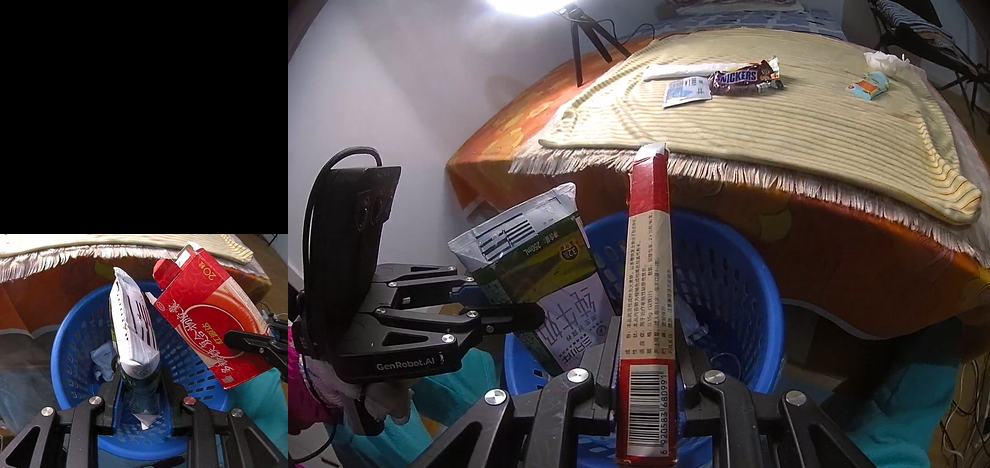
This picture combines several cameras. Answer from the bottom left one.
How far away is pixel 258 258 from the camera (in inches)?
46.12

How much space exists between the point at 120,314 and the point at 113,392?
0.043m

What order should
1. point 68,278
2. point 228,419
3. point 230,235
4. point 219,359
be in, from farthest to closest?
point 230,235 → point 68,278 → point 219,359 → point 228,419

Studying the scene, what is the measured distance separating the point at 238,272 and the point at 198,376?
0.228 m

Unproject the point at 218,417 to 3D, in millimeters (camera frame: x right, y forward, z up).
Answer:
(39, 73, -36)

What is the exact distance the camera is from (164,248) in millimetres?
198

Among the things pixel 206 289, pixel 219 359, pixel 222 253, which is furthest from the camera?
pixel 222 253

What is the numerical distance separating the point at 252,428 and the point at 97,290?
0.224 metres

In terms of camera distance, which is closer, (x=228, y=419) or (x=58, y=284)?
(x=228, y=419)

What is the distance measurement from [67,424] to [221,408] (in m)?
0.197

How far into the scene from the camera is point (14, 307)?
189mm

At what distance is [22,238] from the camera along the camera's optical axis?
136 mm

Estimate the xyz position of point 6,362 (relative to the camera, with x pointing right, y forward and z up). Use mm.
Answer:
(-401, 339, -50)

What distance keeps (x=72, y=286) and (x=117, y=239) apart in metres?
0.090

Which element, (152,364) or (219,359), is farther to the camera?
(219,359)

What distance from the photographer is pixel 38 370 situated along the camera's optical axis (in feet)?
1.227

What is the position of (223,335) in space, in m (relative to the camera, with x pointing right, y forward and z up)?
(0.076, 0.139, 0.013)

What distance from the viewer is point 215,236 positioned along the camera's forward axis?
10.79 inches

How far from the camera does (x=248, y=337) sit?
0.120 metres

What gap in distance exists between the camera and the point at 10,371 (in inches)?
13.27

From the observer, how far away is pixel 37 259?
0.461 feet

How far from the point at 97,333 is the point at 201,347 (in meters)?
0.202
